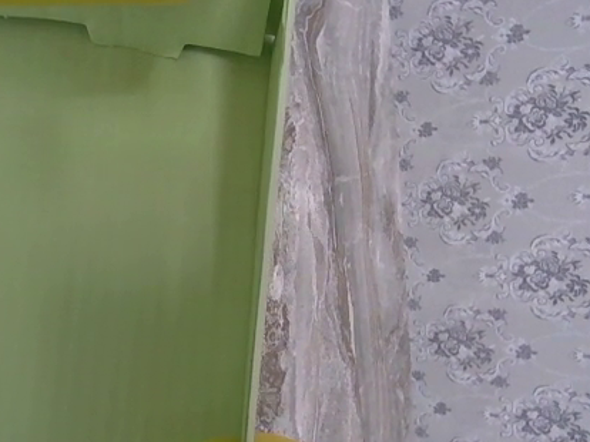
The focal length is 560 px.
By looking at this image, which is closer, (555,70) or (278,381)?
(278,381)

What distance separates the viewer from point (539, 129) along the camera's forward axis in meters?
0.411

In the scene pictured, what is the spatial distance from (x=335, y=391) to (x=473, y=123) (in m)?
0.226

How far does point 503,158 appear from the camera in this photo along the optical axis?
42.4 cm

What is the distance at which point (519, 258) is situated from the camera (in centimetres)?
43.1

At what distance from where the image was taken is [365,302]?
372 mm

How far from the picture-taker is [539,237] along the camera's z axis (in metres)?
0.422

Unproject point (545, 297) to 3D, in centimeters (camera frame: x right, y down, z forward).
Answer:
(18.3, 5.7, 42.8)

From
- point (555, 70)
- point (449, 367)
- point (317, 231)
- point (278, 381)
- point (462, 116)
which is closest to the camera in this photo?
point (278, 381)

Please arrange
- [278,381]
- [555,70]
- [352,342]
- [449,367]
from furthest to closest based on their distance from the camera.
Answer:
[449,367], [555,70], [352,342], [278,381]

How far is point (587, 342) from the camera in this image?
0.420 meters

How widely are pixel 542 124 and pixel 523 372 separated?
187 mm

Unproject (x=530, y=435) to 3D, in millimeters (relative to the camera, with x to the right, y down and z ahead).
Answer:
(184, 169, 449)

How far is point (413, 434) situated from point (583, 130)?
0.860 feet

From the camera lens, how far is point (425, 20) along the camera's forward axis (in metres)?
0.433

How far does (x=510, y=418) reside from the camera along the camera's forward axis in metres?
0.454

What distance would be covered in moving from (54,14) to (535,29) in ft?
1.214

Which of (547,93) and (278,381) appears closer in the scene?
(278,381)

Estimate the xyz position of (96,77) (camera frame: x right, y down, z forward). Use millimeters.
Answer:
(-43, -31, 118)

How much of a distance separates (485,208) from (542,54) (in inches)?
4.40

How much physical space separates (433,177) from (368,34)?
0.414 ft

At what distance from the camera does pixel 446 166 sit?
17.45 inches
